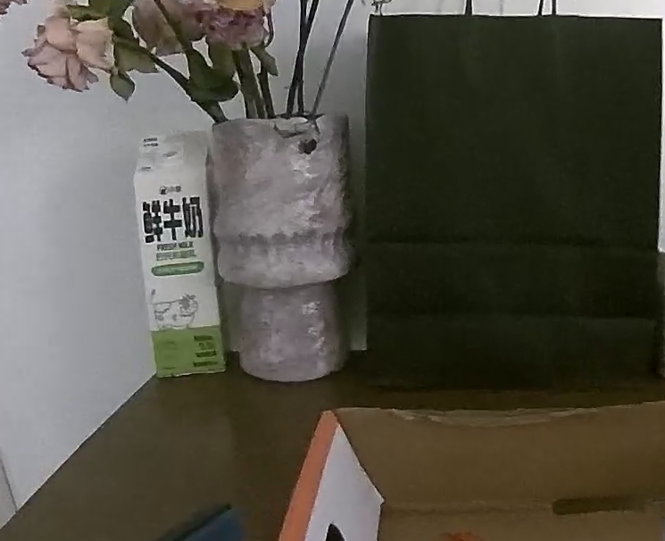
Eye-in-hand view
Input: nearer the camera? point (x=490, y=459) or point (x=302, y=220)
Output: point (x=490, y=459)
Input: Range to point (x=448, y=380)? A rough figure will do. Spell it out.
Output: fifty-nine centimetres
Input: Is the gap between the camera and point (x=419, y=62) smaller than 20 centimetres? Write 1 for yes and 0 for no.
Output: 0
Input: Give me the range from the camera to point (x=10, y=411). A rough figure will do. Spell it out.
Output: eighty-four centimetres
